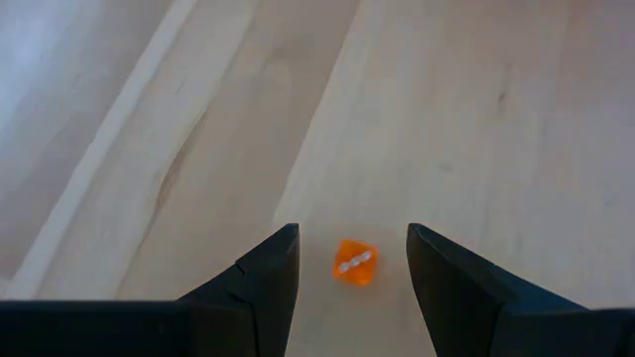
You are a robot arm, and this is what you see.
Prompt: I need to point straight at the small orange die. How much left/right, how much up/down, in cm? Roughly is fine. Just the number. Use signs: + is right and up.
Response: [+0, -1]

